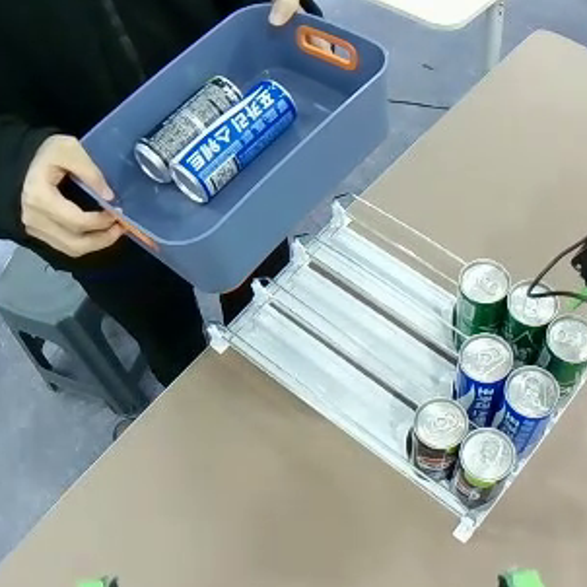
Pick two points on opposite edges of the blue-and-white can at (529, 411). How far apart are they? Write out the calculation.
Real size ~ 4.6 cm
Endpoints: (503, 401), (549, 419)
Size in pixels = sqrt((549 - 503)**2 + (419 - 401)**2) = 49 px
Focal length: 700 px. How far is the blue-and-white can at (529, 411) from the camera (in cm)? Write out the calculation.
Depth = focal length * real size / size in pixels = 700 * 4.6 / 49 = 65.7 cm
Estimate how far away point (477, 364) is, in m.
0.643
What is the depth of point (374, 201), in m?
0.908
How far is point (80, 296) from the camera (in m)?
1.467
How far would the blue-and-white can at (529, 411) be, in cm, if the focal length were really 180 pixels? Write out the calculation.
Depth = focal length * real size / size in pixels = 180 * 4.6 / 49 = 16.9 cm
